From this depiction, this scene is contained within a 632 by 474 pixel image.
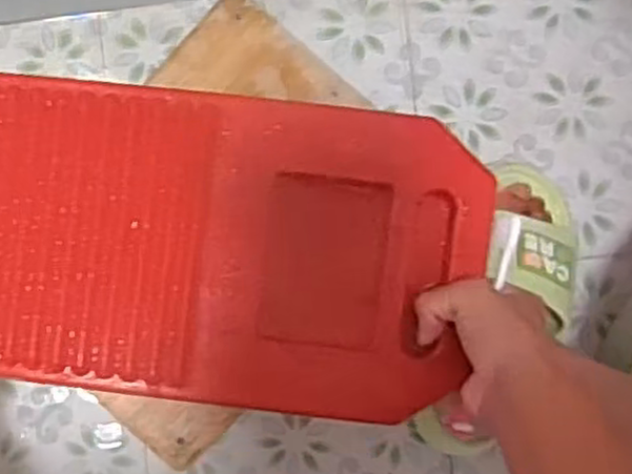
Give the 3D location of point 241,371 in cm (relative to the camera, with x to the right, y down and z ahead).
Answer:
(-4.8, 8.6, 46.6)

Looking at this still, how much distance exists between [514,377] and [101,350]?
239 millimetres

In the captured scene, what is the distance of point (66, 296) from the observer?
0.447m

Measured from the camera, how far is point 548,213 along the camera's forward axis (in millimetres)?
793

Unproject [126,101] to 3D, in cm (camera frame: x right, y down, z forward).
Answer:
(-12.0, -8.6, 46.5)

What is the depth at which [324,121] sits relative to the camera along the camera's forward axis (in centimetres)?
49.2

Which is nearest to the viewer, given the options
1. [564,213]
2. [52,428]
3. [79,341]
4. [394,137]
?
[79,341]

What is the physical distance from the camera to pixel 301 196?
1.604ft

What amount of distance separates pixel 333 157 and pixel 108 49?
0.356 m

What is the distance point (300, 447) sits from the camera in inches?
29.34

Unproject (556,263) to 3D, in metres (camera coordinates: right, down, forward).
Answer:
(0.203, 0.028, 0.728)

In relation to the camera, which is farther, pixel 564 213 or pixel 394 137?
pixel 564 213

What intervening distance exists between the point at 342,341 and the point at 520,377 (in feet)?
0.346

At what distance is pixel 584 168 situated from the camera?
0.834 metres

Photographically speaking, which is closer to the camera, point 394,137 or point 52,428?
point 394,137

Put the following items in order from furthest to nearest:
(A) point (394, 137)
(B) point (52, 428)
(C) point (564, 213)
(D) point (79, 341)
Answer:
(C) point (564, 213)
(B) point (52, 428)
(A) point (394, 137)
(D) point (79, 341)

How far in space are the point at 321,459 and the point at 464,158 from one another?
14.57 inches

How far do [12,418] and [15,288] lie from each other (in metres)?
0.303

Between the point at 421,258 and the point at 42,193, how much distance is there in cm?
24.5

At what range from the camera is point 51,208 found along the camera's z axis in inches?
17.70

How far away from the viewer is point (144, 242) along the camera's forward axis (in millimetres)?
459

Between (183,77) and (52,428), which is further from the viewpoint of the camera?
(52,428)

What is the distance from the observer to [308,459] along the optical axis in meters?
0.745
